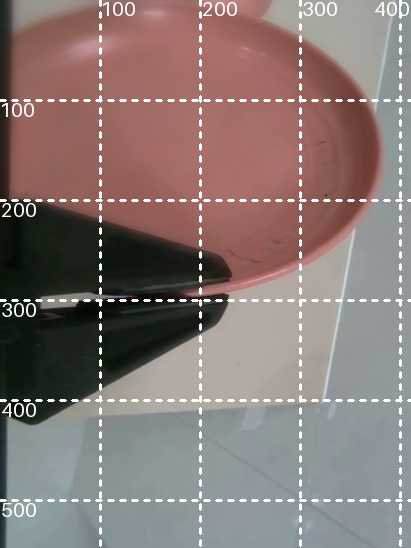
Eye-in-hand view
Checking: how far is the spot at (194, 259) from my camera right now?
4.6 in

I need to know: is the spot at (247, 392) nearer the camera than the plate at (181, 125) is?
No

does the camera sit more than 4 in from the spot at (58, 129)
Yes

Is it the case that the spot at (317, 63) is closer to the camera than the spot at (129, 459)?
Yes

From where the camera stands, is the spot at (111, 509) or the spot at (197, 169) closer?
The spot at (197, 169)

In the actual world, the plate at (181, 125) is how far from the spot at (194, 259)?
4.1 in

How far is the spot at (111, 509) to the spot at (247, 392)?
31.5 in

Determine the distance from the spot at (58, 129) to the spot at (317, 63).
5.4 in

